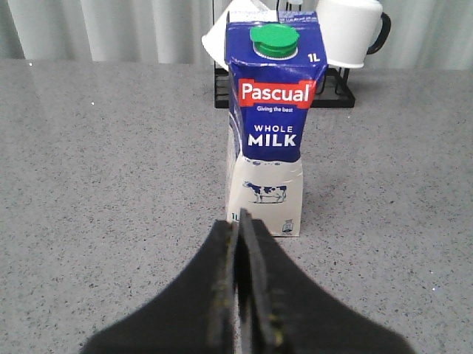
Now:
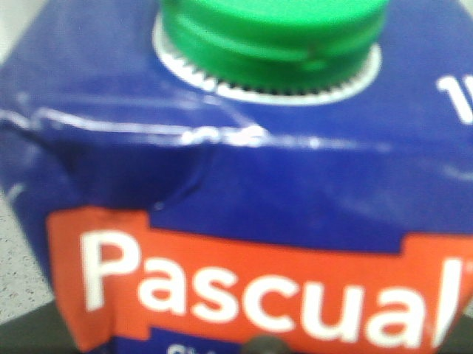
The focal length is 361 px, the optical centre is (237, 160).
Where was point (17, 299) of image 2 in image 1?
[142, 172]
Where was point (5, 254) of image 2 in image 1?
[128, 155]
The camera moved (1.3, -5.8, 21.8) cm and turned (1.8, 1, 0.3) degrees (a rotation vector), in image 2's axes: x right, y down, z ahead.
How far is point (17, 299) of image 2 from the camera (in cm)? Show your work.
Match in image 1: (142, 172)
Lens distortion: small
With the camera's turn undone = (142, 172) rotated by (-1.8, -1, -0.3) degrees = (135, 184)
Disparity in x = 135 - 17 = 118 px
Pixels from centre = 135 - 237 = -102 px
Depth = (focal length * move right - pixels from centre * move ahead) / disparity = (361 * 1.3 - (-102) * 21.8) / 118 = (469.3 - (-2223.6)) / 118 = 2692.9 / 118 = 22.8 cm
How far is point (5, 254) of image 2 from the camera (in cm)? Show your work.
Match in image 1: (128, 155)
Lens distortion: small
With the camera's turn undone = (128, 155) rotated by (-1.8, -1, -0.3) degrees = (121, 167)
Disparity in x = 121 - 5 = 116 px
Pixels from centre = 121 - 237 = -116 px
Depth = (focal length * move right - pixels from centre * move ahead) / disparity = (361 * 1.3 - (-116) * 21.8) / 116 = (469.3 - (-2528.8)) / 116 = 2998.1 / 116 = 25.8 cm
